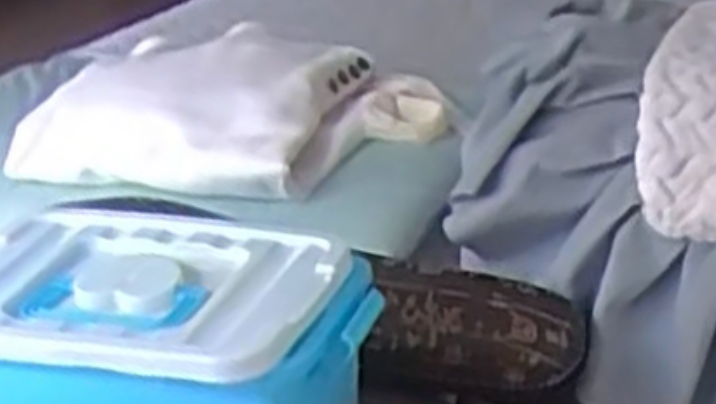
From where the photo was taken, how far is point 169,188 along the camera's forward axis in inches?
41.87

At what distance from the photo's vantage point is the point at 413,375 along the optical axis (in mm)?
907

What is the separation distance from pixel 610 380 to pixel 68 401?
408 millimetres

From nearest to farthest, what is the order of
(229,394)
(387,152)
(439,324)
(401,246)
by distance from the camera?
(229,394), (439,324), (401,246), (387,152)

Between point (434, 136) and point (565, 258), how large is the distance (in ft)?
0.830

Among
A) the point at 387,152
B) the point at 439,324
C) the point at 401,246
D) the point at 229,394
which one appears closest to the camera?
the point at 229,394

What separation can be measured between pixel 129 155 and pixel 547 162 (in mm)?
380

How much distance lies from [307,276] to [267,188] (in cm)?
28.4

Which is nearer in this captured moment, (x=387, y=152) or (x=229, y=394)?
(x=229, y=394)

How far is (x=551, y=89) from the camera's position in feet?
2.970

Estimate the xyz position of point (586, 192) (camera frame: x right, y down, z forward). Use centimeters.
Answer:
(16.2, -0.7, 87.4)

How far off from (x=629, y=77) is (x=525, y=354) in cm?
21.8

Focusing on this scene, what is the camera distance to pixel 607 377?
909 millimetres

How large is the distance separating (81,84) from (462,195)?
0.405 meters

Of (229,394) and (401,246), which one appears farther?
(401,246)

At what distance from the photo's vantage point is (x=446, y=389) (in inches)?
35.47

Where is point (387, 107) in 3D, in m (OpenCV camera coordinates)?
(0.028, -0.088, 1.156)

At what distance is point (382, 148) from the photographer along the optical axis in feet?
3.564

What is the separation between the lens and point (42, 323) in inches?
28.45

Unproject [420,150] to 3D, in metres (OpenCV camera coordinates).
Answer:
(0.055, -0.045, 1.081)

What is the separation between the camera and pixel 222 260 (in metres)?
0.787

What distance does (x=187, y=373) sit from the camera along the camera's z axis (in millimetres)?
669

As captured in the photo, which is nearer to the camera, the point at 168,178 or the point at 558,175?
the point at 558,175
